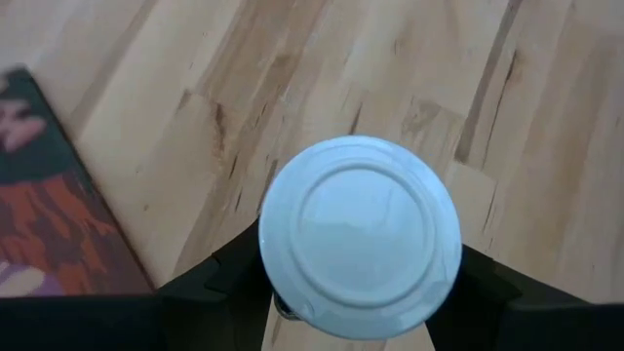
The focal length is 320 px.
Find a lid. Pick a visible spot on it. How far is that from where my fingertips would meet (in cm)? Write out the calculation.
Where the fingertips would meet: at (344, 232), depth ≈ 10.9 cm
Lid: at (361, 240), depth ≈ 6.6 cm
Forward = object depth − fingertip depth = 6.6 − 10.9 = -4.3 cm
Right of the fingertips ≈ -0.1 cm
Down from the fingertips ≈ -0.6 cm
Straight-line distance = √(forward² + right² + down²) = √((-4.3)² + (-0.1)² + (-0.6)²) = 4.3 cm
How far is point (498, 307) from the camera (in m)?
0.060
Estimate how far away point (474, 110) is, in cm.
21.6
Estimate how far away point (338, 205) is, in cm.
6.8
